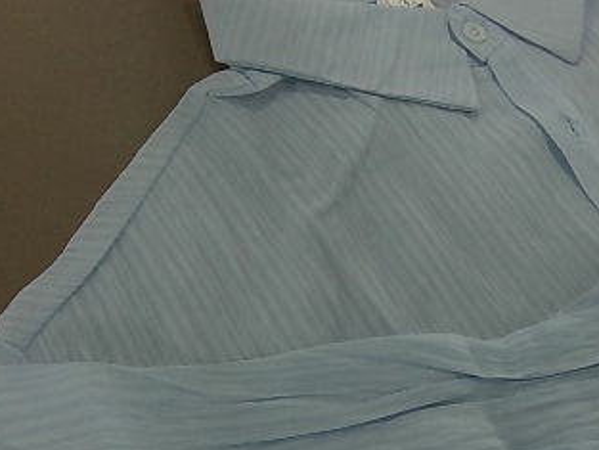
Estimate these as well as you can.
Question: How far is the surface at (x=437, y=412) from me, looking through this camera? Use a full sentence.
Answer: Relative to the camera, the surface at (x=437, y=412) sits at a depth of 33 cm.

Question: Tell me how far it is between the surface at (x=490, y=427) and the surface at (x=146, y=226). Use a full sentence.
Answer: The Euclidean distance from the surface at (x=490, y=427) to the surface at (x=146, y=226) measures 16 cm.

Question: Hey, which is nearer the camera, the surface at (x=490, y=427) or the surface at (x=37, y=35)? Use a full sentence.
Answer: Measured from the camera, the closer of the surface at (x=490, y=427) and the surface at (x=37, y=35) is the surface at (x=490, y=427).

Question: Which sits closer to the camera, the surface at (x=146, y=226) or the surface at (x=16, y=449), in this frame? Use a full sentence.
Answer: Between the surface at (x=146, y=226) and the surface at (x=16, y=449), the one more in the foreground is the surface at (x=16, y=449).

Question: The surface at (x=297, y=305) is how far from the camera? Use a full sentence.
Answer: The camera is separated from the surface at (x=297, y=305) by 35 cm.

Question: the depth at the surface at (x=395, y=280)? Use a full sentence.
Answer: The z-distance from the camera to the surface at (x=395, y=280) is 36 cm.

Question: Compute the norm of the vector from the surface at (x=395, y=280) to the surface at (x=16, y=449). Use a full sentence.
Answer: The actual distance between the surface at (x=395, y=280) and the surface at (x=16, y=449) is close to 16 cm.

